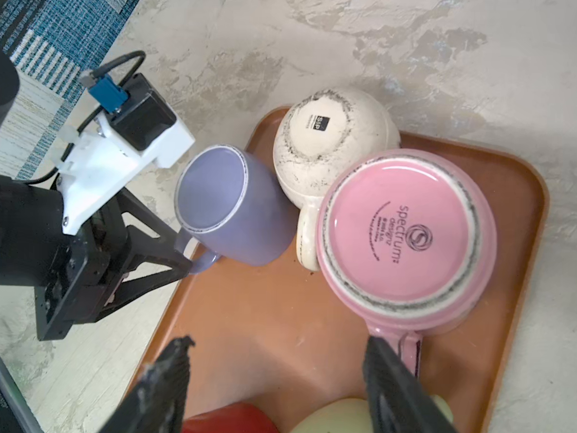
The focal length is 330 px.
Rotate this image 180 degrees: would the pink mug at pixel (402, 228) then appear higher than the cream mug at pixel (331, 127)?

yes

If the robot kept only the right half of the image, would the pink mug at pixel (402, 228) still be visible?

yes

